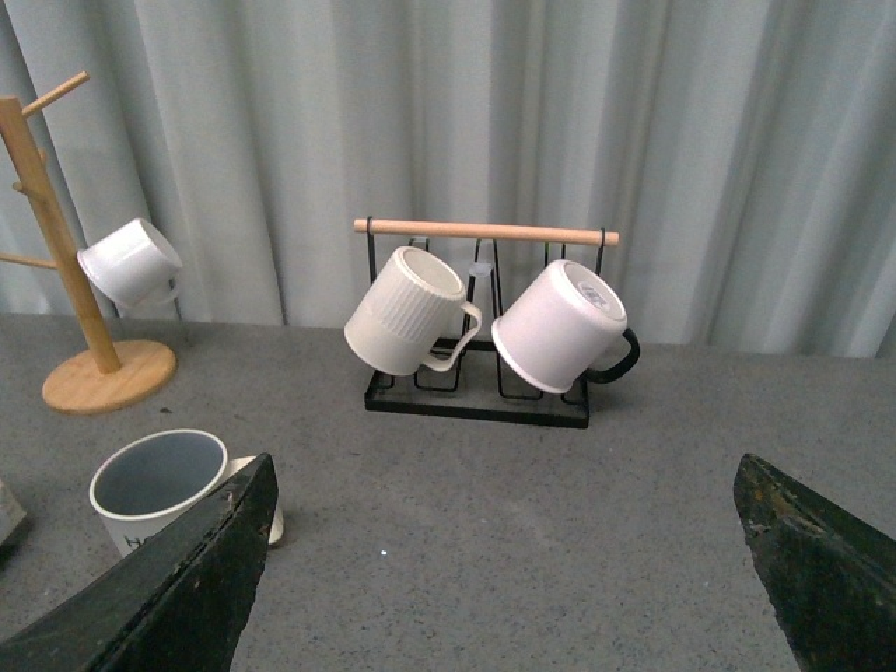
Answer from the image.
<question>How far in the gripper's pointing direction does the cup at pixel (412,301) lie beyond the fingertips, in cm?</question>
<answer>35.9cm</answer>
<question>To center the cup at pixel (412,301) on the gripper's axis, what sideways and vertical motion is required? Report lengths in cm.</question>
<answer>left: 4.1cm, down: 14.1cm</answer>
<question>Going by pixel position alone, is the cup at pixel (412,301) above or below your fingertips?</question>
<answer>above</answer>
